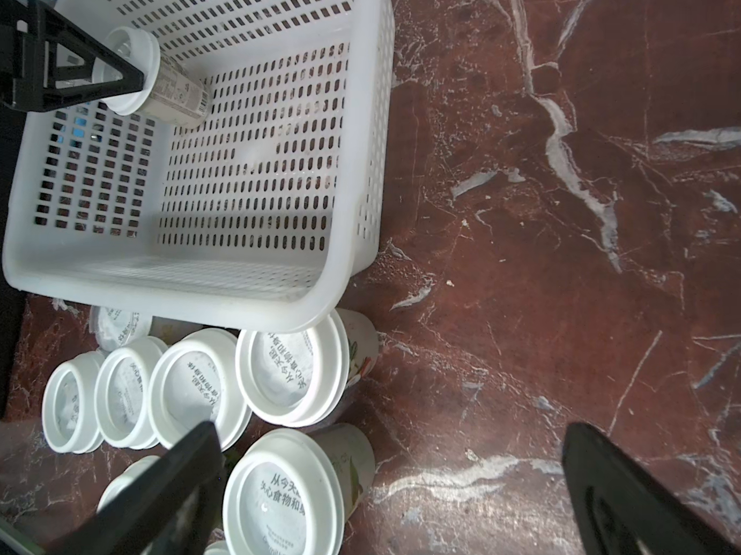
Q1. Would you say the pale perforated basket located at (217, 224) is left or right of the gripper?
Options: left | right
A1. left

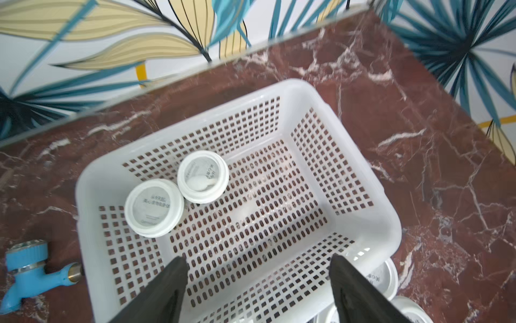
Q2. Would you say the pale perforated basket located at (303, 206) is left or right of the gripper?
Options: right | left
A2. right

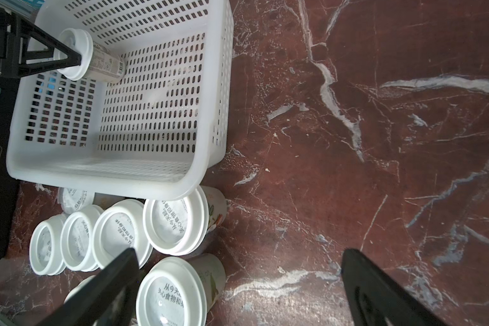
Q3. Would you say the yogurt cup located at (179, 222) is left or right of the gripper?
Options: right | left
A3. left

